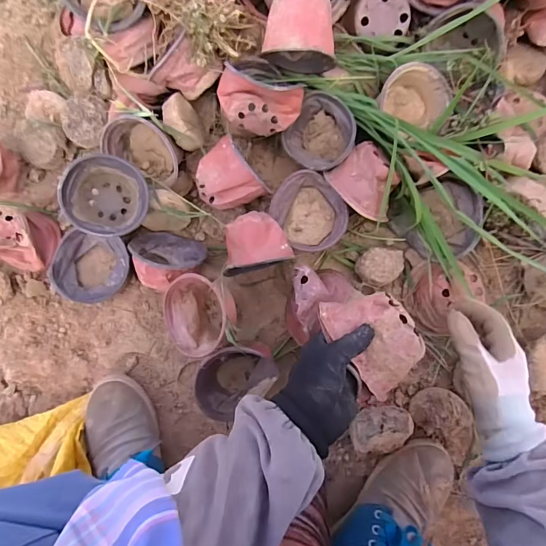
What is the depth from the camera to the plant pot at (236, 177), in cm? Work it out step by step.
Edge pixels: (222, 137), (264, 195)
Physical size across the line of sight ≈ 9.6 cm
Apparent size = √((264 - 222)² + (195 - 137)²) = 72 px
Focal length ≈ 380 px
Distance from the camera = focal length · physical size / apparent size = 380 · 9.6 / 72 = 50.7 cm
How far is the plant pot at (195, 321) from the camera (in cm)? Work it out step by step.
Edge pixels: (195, 273), (195, 359)
Physical size across the line of sight ≈ 11.3 cm
Apparent size = 359 - 273 = 86 px
Distance from the camera = focal length · physical size / apparent size = 380 · 11.3 / 86 = 49.9 cm
